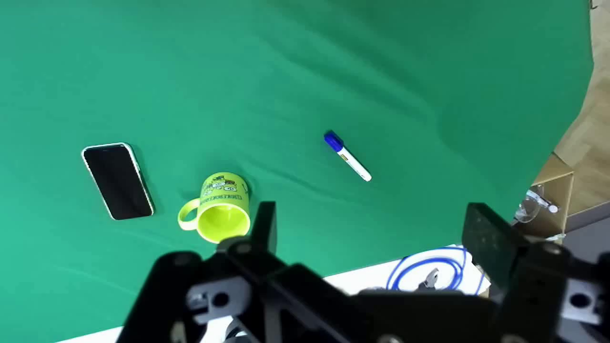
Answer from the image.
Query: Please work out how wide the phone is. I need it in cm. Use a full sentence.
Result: The span of the phone from edge to edge is 7.7 cm.
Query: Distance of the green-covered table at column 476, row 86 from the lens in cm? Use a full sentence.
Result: The camera is separated from the green-covered table by 62.7 cm.
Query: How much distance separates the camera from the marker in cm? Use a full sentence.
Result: The camera is separated from the marker by 63.9 cm.
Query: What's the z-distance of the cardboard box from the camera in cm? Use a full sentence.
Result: The scene depth at the cardboard box is 137.0 cm.
